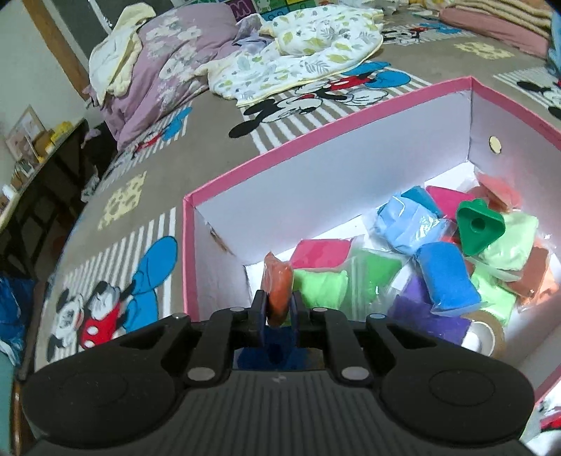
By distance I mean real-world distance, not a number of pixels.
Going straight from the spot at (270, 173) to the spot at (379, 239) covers 109 millimeters.
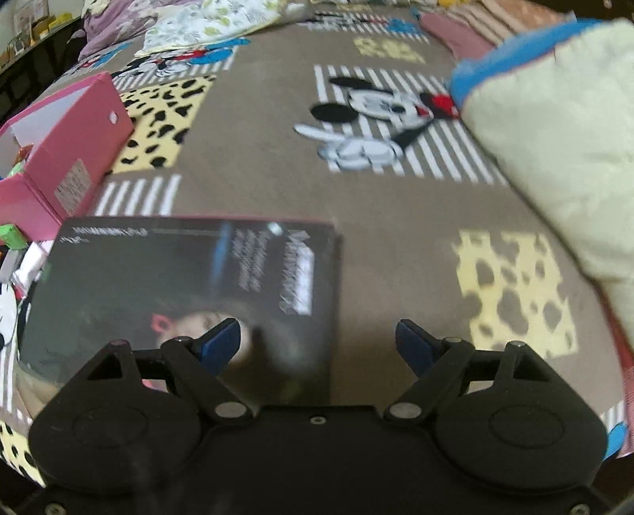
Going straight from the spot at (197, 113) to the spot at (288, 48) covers 298 millimeters.
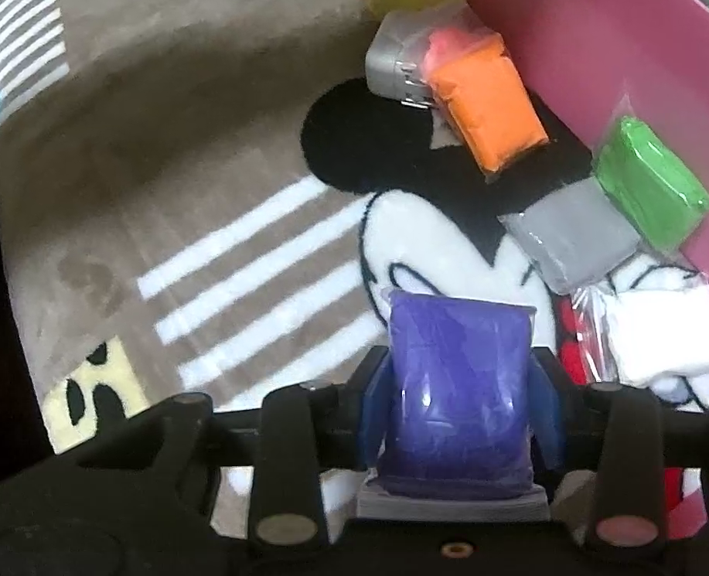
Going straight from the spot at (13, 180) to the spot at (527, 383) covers 297 millimeters.
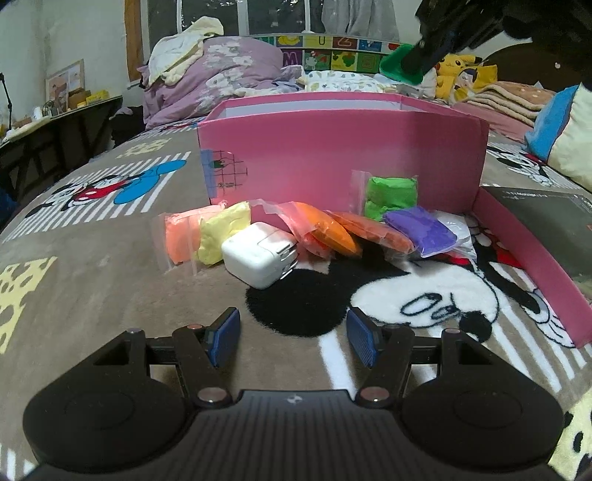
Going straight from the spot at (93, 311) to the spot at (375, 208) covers 249 millimeters.
